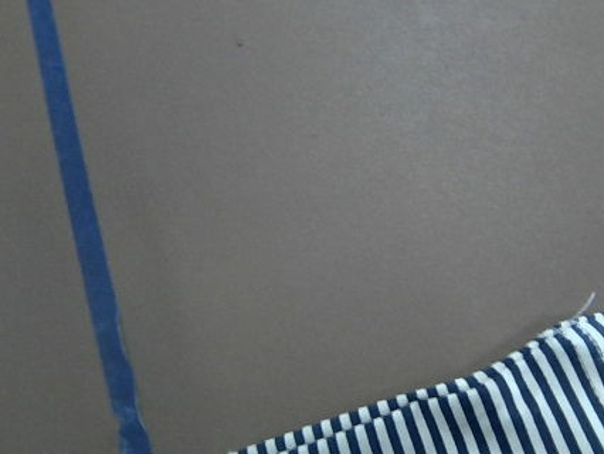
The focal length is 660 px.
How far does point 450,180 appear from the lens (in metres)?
0.232

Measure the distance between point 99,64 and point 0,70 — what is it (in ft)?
0.137

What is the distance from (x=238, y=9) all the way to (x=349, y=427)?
16.9cm

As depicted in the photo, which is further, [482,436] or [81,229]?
[81,229]

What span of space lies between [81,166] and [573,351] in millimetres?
187

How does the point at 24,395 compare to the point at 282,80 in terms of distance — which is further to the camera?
the point at 282,80

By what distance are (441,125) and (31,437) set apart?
0.179 m

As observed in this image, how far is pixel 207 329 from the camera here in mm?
226

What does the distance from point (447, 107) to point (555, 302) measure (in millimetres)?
81

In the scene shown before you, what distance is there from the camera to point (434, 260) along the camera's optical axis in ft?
0.734

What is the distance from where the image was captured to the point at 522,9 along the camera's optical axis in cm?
25.2

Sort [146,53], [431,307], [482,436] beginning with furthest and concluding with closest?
1. [146,53]
2. [431,307]
3. [482,436]

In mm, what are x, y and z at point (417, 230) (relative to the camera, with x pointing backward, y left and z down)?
(-228, -40, 1)

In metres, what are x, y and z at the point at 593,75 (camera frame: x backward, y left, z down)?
(-0.238, -0.107, -0.055)

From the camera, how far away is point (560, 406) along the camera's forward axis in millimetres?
193

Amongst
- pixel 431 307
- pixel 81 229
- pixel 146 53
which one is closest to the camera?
pixel 431 307

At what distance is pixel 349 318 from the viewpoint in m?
0.221

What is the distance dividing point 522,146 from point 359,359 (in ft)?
0.314

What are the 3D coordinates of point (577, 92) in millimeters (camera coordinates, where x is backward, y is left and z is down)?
(-237, -100, -49)

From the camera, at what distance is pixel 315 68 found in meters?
0.255

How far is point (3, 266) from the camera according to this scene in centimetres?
24.4

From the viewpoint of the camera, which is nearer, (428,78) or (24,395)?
(24,395)

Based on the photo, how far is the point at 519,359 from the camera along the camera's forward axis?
0.204 meters
